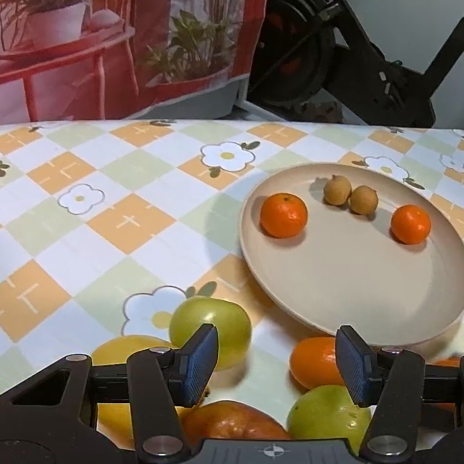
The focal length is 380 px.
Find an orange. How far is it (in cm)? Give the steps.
Position in the image: (283, 212)
Opposite edges: (259, 215), (307, 215)
Span in pixels = 307 − 259 = 48 px
Real span ≈ 3.7 cm
Depth = focal length × real span / span in pixels = 380 × 3.7 / 48 = 29.3 cm
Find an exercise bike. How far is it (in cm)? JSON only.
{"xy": [301, 58], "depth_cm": 121.3}
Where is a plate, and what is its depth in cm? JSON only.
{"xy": [343, 272], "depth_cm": 29.4}
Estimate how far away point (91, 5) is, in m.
0.639
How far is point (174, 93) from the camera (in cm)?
102.7
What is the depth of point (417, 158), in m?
0.457
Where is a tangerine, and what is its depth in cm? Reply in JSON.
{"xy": [312, 362], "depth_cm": 20.9}
